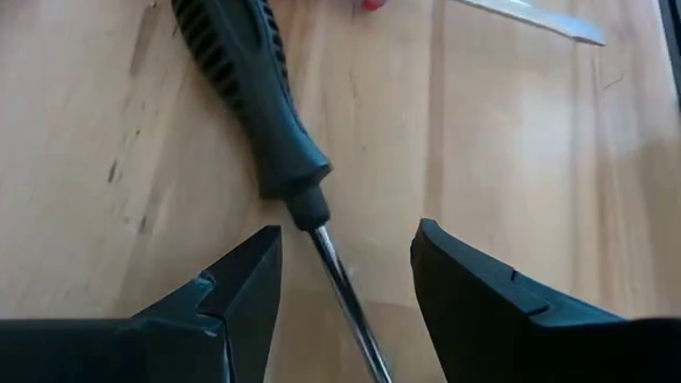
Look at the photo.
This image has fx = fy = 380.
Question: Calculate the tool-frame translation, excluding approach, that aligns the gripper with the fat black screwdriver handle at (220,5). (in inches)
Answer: It's 1.4in to the left and 2.5in up in the gripper's frame.

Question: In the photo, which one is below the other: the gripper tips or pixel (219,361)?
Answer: Pixel (219,361) appears below the gripper tips in the photo.

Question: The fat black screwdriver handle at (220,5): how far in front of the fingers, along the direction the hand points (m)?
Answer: 0.019m more.

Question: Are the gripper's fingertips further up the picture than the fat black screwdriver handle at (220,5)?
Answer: No.

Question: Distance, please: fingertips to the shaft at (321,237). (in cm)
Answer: I'd put it at 0.7cm.

